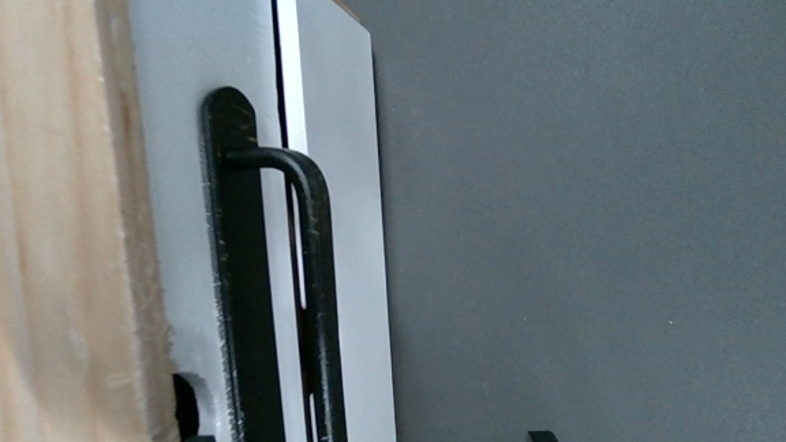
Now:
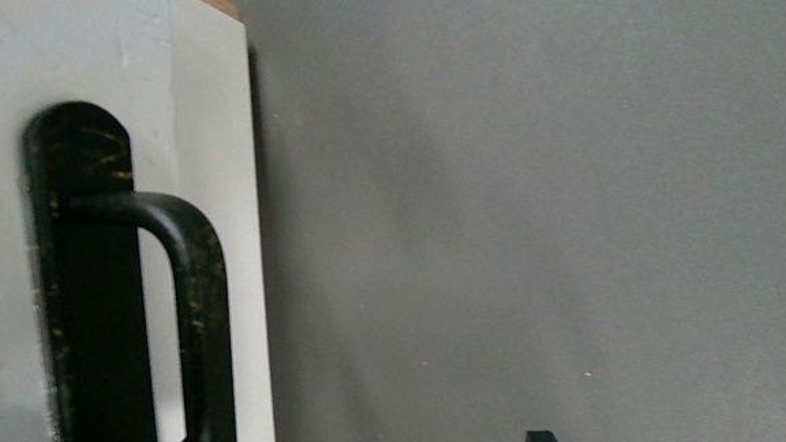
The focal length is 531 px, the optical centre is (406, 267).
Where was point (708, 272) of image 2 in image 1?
[778, 229]
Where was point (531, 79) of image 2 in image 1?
[618, 70]
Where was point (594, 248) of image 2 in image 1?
[675, 213]
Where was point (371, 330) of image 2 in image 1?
[477, 292]
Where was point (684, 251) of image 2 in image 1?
[755, 212]
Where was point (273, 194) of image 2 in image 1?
[390, 177]
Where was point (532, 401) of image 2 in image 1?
[621, 349]
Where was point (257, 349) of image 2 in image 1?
[381, 310]
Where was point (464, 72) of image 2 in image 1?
[559, 67]
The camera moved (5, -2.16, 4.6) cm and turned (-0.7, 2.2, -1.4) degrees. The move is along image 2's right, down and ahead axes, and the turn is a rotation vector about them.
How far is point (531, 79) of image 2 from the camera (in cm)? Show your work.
Same point in image 1: (618, 70)
Lens distortion: small
Corrected for the turn = (618, 70) rotated by (0.7, -2.2, 1.4) degrees = (600, 70)
Disparity in x = 600 − 531 = 69 px
Pixels from centre = 600 − 406 = 194 px
Depth = (focal length × move right − pixels from centre × move ahead) ÷ disparity = (531 × 5 − 194 × 4.6) ÷ 69 = (2655 − 892.4) ÷ 69 = 1762.6 ÷ 69 = 25.5 cm
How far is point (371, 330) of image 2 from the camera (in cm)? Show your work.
Same point in image 1: (477, 292)
Lens distortion: small
Corrected for the turn = (477, 292) rotated by (0.7, -2.2, 1.4) degrees = (456, 287)
Disparity in x = 456 − 371 = 85 px
Pixels from centre = 456 − 406 = 50 px
Depth = (focal length × move right − pixels from centre × move ahead) ÷ disparity = (531 × 5 − 50 × 4.6) ÷ 85 = (2655 − 230) ÷ 85 = 2425 ÷ 85 = 28.5 cm
